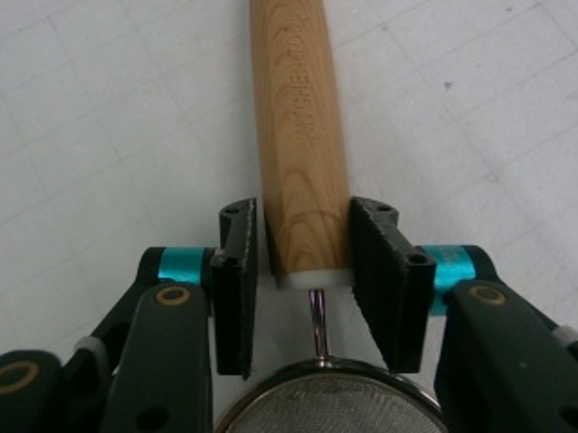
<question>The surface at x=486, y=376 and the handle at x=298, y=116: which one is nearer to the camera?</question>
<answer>The surface at x=486, y=376</answer>
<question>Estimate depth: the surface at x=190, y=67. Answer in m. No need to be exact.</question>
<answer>0.12 metres</answer>
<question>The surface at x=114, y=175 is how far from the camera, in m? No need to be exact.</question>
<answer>0.12 metres</answer>
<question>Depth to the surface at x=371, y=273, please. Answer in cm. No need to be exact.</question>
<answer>8 centimetres</answer>
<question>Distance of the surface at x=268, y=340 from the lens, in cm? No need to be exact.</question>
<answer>11 centimetres</answer>
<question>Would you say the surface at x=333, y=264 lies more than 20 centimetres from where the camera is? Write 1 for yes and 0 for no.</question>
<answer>0</answer>
